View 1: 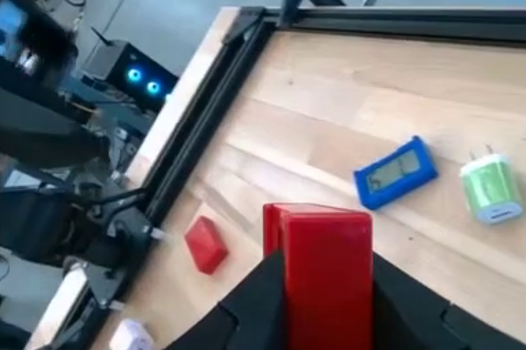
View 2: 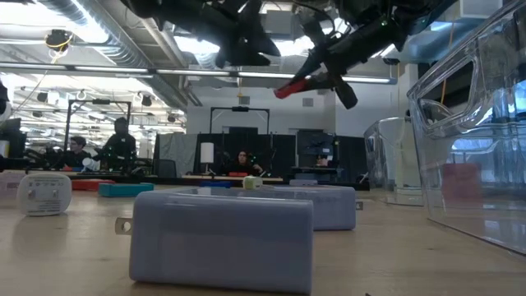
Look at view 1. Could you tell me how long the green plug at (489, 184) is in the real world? 4.3 cm
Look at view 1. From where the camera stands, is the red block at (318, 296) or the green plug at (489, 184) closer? the red block
